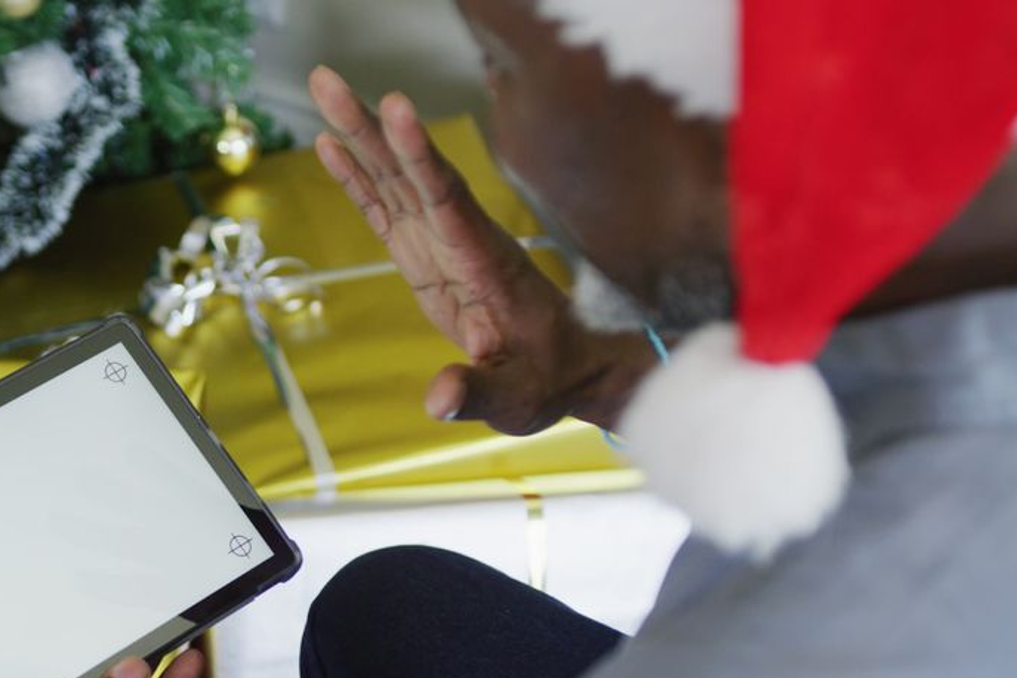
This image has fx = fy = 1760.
| width across the white pom pom @ 739,444 (cm) | 7.5 |
| distance the white pom pom @ 739,444 to the white ornament with glitter @ 34,85 (cm) | 71.2 |
